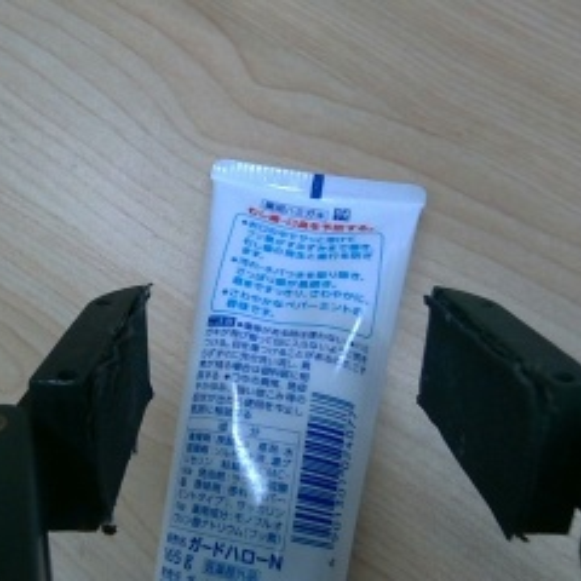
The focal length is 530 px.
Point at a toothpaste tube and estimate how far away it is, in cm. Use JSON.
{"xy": [311, 231], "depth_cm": 14.7}
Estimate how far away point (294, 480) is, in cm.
11.1
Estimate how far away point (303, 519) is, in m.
0.109
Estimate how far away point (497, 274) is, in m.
0.149
